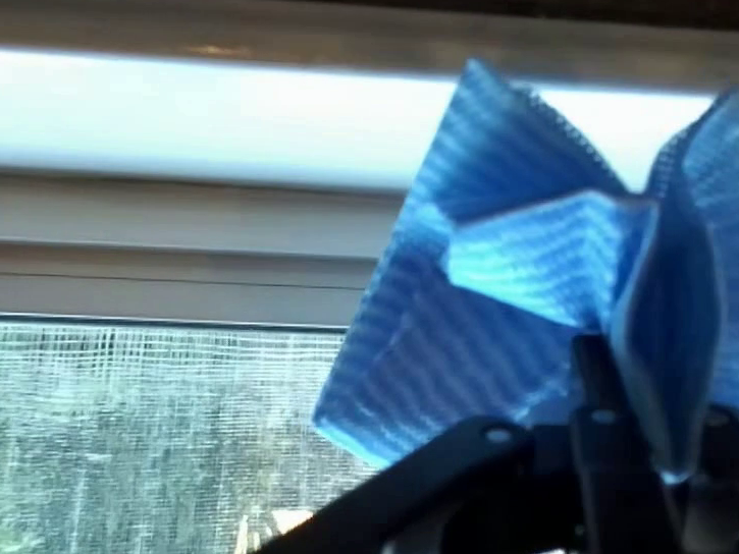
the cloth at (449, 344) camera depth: 6.4 in
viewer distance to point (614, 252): 5.6 in
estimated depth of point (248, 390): 12.5 in
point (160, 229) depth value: 11.1 in
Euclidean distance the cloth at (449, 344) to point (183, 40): 3.9 in
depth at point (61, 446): 12.4 in
